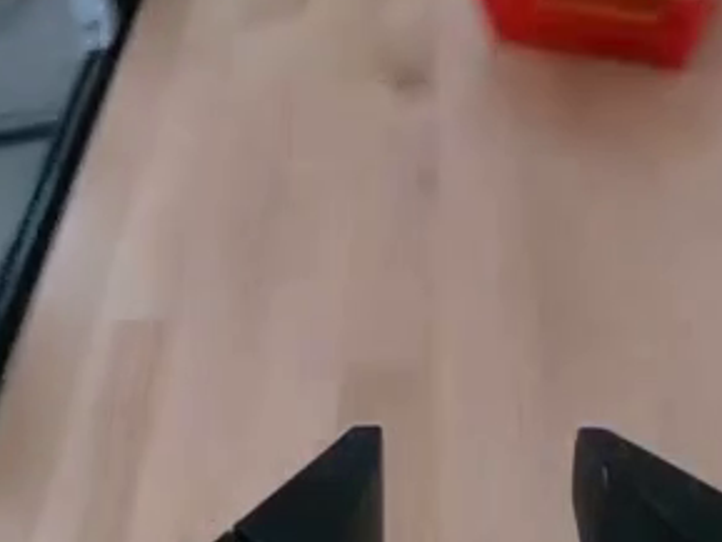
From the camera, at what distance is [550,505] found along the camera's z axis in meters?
0.322

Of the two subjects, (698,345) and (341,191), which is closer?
(698,345)

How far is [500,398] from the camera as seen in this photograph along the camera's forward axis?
360mm

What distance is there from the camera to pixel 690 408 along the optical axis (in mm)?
334

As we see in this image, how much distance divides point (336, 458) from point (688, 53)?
0.442 metres

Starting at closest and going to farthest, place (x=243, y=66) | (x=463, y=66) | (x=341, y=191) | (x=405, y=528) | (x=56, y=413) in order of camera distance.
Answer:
1. (x=405, y=528)
2. (x=56, y=413)
3. (x=341, y=191)
4. (x=463, y=66)
5. (x=243, y=66)

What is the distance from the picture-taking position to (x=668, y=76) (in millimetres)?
470

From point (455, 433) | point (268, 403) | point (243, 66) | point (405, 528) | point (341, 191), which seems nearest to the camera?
point (405, 528)

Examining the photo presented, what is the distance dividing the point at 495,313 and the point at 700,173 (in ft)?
0.444

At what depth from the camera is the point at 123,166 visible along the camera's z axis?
1.751ft

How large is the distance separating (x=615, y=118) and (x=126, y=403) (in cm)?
30.6

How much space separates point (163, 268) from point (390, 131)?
0.511ft

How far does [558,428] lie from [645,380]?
0.045 meters

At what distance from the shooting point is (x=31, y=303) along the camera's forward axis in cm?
47.8

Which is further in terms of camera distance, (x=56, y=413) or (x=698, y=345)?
(x=56, y=413)

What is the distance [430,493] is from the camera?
0.339 meters

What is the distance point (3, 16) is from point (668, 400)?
0.636 m

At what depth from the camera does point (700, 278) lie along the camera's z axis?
37.5 centimetres

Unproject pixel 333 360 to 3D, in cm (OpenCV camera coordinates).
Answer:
(-1.3, 4.4, 39.6)

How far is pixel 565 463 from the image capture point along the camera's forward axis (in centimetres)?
33.2

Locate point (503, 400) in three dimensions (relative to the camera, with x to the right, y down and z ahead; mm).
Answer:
(64, 58, 359)

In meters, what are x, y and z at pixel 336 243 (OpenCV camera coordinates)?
(-0.013, -0.014, 0.446)

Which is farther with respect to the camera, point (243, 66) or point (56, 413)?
point (243, 66)
